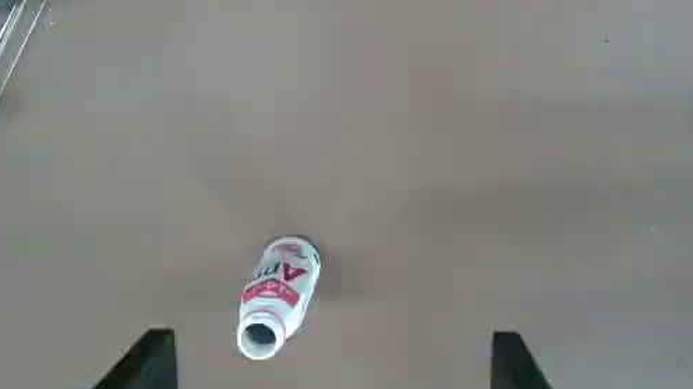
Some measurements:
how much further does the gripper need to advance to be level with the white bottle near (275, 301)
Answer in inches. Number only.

12.0

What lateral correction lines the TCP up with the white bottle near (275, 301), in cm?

left by 7.7

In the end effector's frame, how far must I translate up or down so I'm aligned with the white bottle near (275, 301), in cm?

down by 11.0

